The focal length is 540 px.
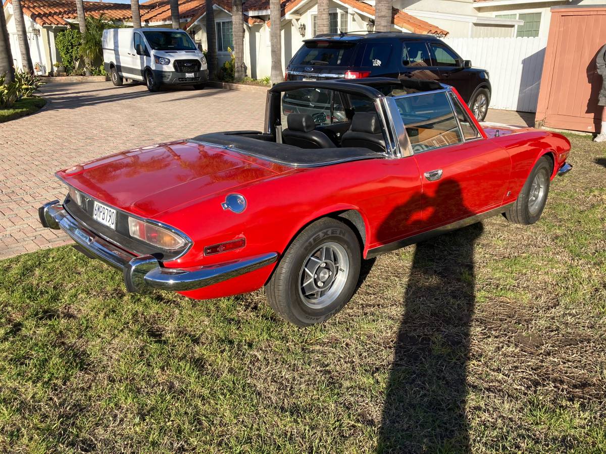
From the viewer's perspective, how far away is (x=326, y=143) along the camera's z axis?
4309 mm

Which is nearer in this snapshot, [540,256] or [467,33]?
[540,256]

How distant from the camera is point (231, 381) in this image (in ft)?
10.1

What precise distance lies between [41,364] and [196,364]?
0.90 metres

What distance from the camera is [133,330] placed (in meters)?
3.57

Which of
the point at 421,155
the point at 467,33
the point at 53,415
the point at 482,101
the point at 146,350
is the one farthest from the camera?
the point at 467,33

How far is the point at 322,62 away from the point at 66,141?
5.02 metres

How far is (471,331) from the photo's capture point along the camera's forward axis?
362 centimetres

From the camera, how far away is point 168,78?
18.9m

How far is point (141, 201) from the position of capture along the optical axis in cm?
330

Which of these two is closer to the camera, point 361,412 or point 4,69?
point 361,412

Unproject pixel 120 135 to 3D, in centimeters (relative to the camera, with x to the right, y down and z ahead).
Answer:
(-360, -181, 1067)

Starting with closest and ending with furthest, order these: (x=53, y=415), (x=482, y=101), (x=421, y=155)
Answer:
1. (x=53, y=415)
2. (x=421, y=155)
3. (x=482, y=101)

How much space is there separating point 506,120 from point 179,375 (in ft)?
38.1

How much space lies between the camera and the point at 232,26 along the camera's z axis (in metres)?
24.8

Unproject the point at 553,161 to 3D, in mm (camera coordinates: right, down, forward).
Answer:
(2553, -666, 5492)

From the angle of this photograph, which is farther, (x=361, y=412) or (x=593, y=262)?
(x=593, y=262)

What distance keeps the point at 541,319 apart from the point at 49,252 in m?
4.05

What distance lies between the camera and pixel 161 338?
138 inches

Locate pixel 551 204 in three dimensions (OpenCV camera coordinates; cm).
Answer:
(284, -26, 616)

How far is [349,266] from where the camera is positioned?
380cm

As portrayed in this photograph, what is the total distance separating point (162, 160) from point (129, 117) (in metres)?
9.85

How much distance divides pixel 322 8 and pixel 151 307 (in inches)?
613
